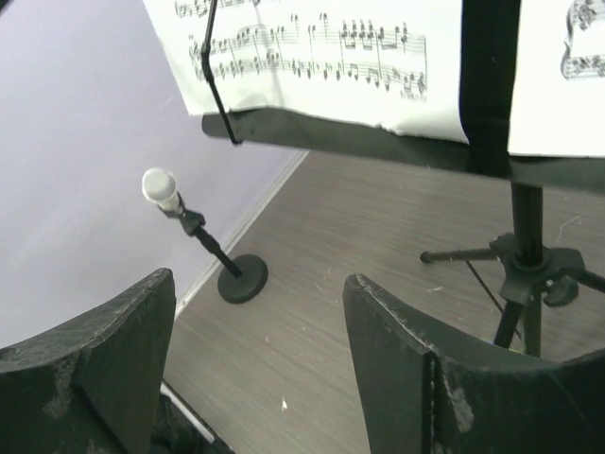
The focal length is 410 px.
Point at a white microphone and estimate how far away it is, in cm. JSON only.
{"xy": [158, 183], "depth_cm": 57.6}
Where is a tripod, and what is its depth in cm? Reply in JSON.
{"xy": [545, 270], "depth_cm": 32.5}
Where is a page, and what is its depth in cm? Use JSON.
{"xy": [325, 59], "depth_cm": 22.3}
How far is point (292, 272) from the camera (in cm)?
78.2
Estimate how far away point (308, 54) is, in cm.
23.0
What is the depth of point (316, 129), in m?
0.241
